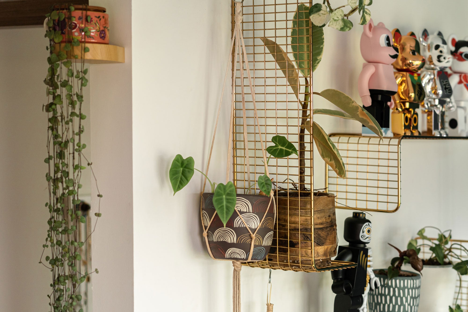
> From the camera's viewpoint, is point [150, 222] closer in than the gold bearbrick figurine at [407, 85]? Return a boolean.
True
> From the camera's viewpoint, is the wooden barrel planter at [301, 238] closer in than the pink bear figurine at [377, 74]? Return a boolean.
True
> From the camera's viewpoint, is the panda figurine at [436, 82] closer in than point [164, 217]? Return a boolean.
False
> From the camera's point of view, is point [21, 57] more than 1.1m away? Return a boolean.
True
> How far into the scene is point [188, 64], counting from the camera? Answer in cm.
143.4cm
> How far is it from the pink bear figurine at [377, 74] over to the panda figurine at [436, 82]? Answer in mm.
312mm
